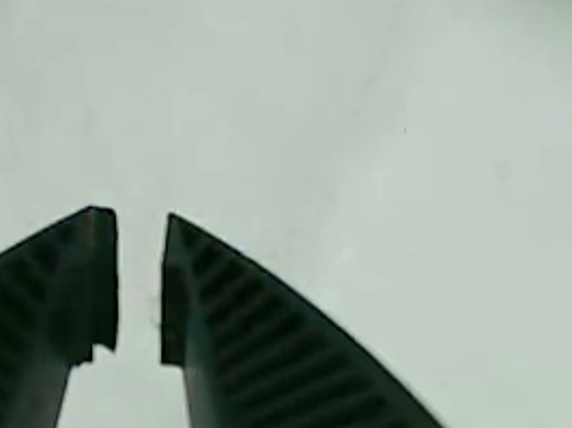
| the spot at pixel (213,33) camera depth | 23.2 centimeters |
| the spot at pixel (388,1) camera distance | 23.9 centimeters |
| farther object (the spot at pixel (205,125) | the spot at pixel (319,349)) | the spot at pixel (205,125) |
